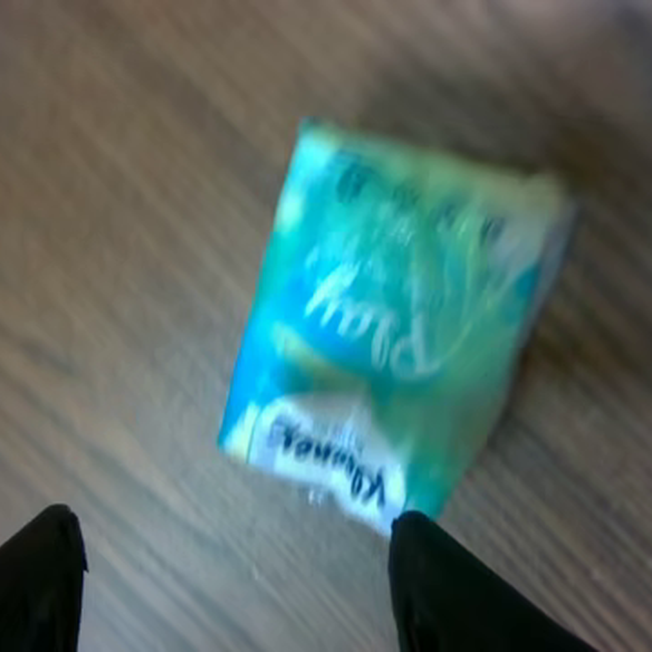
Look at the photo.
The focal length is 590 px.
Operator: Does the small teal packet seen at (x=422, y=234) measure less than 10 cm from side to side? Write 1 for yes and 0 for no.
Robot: 1
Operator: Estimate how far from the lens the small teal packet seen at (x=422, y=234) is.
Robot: 10.0 cm
